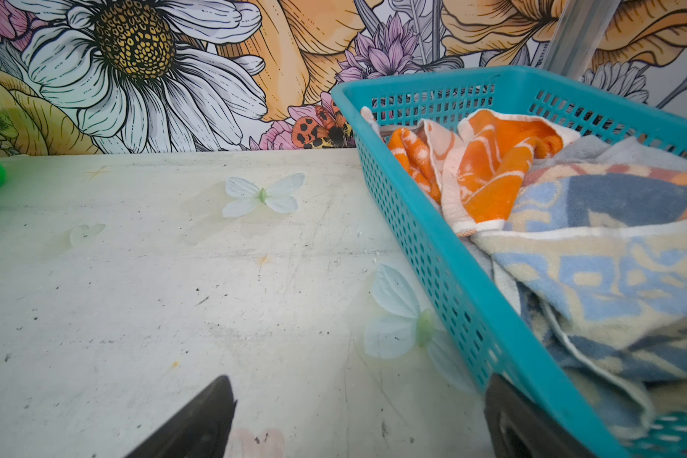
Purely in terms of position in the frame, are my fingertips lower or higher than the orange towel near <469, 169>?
lower
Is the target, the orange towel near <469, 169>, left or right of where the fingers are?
right
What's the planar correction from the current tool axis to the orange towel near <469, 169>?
4.8 inches right, then 1.1 inches up
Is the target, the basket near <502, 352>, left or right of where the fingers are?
right
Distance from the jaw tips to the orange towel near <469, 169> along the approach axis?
~8.5 inches
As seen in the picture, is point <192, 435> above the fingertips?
no
